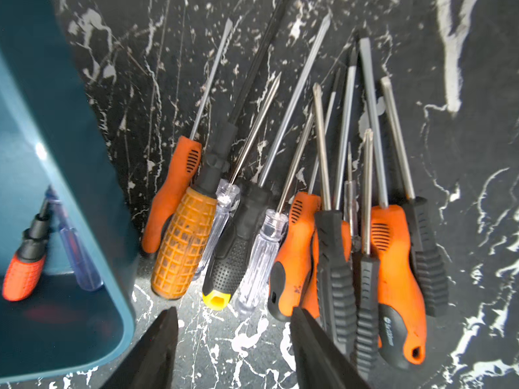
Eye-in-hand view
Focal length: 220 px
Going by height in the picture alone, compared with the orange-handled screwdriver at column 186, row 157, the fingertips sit lower.
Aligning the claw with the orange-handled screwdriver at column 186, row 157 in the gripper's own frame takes 3 cm to the left and 4 cm up.
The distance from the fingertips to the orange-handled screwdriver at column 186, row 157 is 9 cm.
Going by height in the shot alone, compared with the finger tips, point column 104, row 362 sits lower.
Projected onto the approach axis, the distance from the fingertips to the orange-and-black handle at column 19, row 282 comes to 5 cm.
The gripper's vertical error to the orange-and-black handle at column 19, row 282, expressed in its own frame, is 3 cm down.
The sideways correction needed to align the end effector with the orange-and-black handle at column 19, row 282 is 15 cm to the left.
